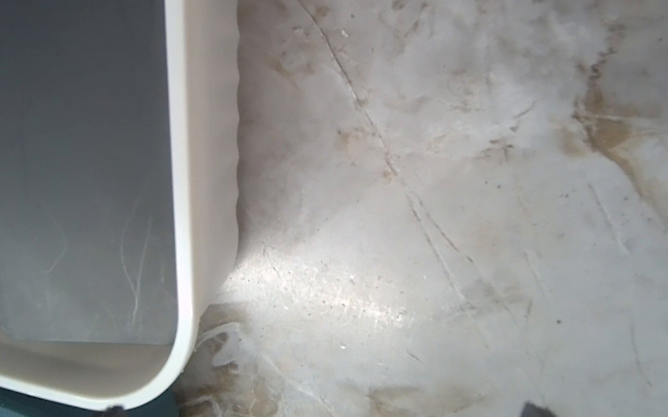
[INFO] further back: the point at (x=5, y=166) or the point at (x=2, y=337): The point at (x=2, y=337).
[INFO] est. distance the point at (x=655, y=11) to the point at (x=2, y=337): 0.284 metres.
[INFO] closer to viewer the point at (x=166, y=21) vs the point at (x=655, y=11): The point at (x=166, y=21).
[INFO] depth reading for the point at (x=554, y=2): 0.149 metres.
